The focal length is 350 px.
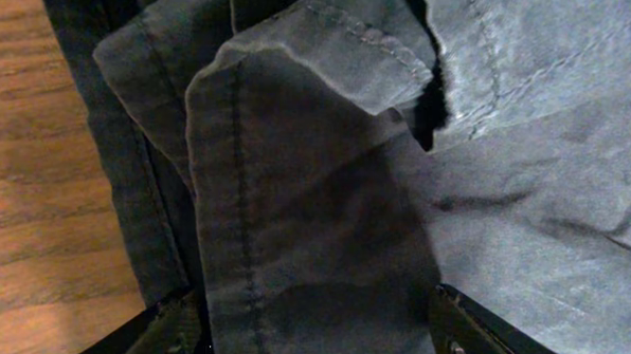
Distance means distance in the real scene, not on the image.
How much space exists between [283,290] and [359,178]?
4.0 centimetres

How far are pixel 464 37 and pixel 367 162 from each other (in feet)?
0.139

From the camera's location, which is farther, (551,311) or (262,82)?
(551,311)

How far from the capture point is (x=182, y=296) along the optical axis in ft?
0.280

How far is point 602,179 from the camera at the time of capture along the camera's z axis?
0.391ft

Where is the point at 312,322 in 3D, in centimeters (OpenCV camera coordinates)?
(-0.1, 4.3, 10.0)

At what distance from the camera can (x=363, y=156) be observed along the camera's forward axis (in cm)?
10.5

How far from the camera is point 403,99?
0.313ft

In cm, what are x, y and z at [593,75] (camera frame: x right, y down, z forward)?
(9.0, -3.3, 11.0)

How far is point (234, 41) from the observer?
85 millimetres

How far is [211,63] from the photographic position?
0.293 ft

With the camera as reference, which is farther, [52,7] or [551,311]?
[551,311]

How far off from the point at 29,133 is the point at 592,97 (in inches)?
6.79

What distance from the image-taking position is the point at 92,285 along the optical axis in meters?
0.094

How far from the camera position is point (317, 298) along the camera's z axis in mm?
101

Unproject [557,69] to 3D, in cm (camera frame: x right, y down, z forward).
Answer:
(7.3, -3.3, 10.4)

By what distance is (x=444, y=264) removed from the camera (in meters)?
0.108

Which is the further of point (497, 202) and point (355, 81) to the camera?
point (497, 202)

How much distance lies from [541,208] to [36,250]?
0.153 metres

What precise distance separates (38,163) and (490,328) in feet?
0.381

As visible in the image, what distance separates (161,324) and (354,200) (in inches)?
2.37
